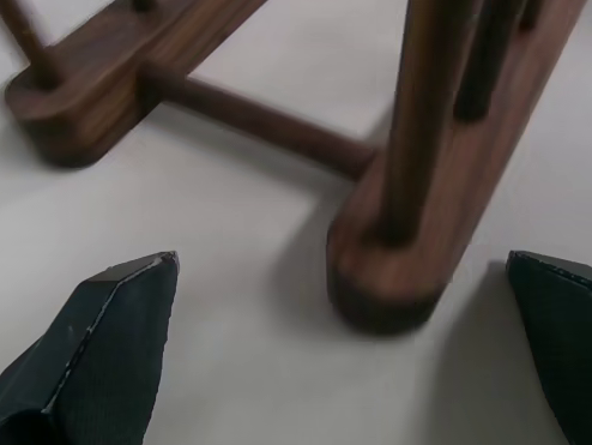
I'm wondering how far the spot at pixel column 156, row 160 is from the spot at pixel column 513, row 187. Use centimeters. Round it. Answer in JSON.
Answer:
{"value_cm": 9}
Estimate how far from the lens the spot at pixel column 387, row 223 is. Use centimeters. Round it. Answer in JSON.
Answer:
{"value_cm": 9}
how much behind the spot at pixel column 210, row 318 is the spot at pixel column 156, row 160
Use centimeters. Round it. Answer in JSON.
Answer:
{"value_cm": 3}
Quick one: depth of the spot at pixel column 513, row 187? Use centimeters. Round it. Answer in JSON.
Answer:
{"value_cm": 12}
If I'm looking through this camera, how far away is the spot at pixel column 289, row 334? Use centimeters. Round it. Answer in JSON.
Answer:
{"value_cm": 10}
